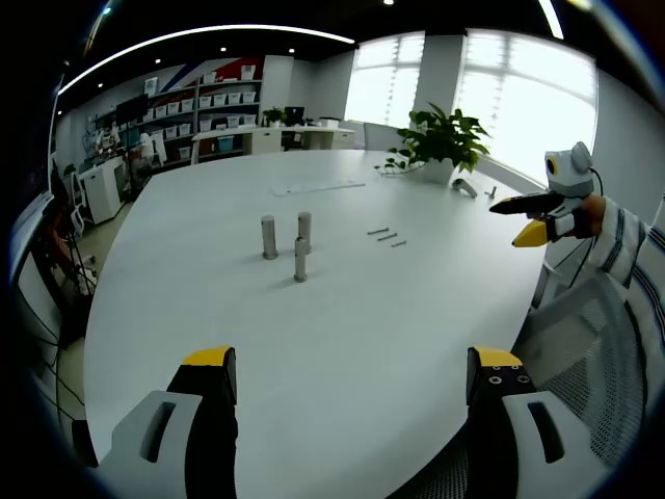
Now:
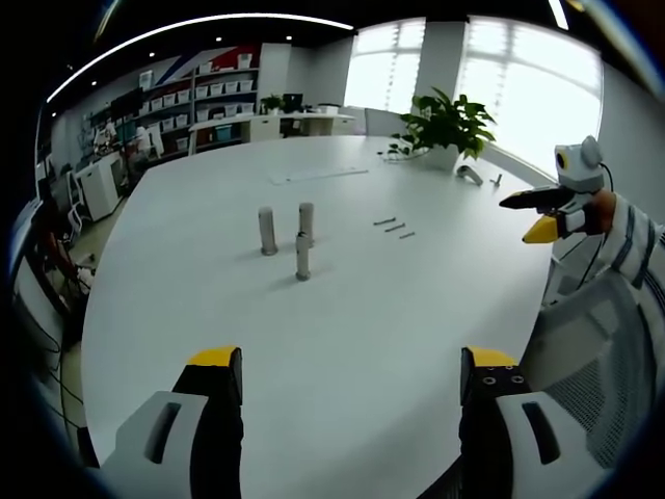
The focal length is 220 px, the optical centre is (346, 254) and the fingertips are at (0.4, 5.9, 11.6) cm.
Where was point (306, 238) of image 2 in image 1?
[304, 243]
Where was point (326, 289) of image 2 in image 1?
[323, 293]
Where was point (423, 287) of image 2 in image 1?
[415, 292]
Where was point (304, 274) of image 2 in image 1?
[301, 277]
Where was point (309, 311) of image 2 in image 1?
[305, 311]
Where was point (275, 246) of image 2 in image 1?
[276, 252]
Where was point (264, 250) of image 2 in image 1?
[265, 254]
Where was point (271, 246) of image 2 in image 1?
[272, 251]
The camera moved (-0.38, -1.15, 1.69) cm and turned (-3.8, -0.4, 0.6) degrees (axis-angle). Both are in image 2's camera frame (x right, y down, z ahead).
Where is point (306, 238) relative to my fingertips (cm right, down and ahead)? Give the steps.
Match in image 1: (304, 243)
Lens distortion: small
With the camera's turn undone = (304, 243) rotated by (3.8, 0.4, -0.6) degrees = (305, 229)
Parallax in y = 229 - 238 = -9 px, too small to triangulate
Depth ~ 23.5 cm
Right of the camera = (x - centre x) * depth / focal length = (306 - 346) * 23.5 / 220 = -4.3 cm
Down from the camera = (y - centre y) * depth / focal length = (238 - 254) * 23.5 / 220 = -1.7 cm
From the fingertips = (right, down, depth) - fingertips = (-4.3, -1.7, 23.5) - (0.4, 5.9, 11.6) = (-4.7, -7.6, 11.9) cm
Between the fingers? no
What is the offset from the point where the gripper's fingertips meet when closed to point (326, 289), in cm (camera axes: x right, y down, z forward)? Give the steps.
Match in image 1: (323, 293)
Lens distortion: small
With the camera's turn undone = (323, 293) rotated by (3.8, 0.4, -0.6) degrees = (325, 278)
Parallax in y = 278 - 289 = -11 px
Pixels from centre = 278 - 254 = 24 px
Depth = (focal length * move down - pixels from centre * move ahead) / parallax = (220 * (-1.15) - 24 * 1.69) / (-11) = (-253 - 40.56) / (-11) = -293.56 / (-11) = 26.7 cm
Right of the camera = (x - centre x) * depth / focal length = (326 - 346) * 26.7 / 220 = -2.4 cm
Down from the camera = (y - centre y) * depth / focal length = (289 - 254) * 26.7 / 220 = 4.2 cm
From the fingertips = (right, down, depth) - fingertips = (-2.4, 4.2, 26.7) - (0.4, 5.9, 11.6) = (-2.8, -1.7, 15.1) cm
Between the fingers? no
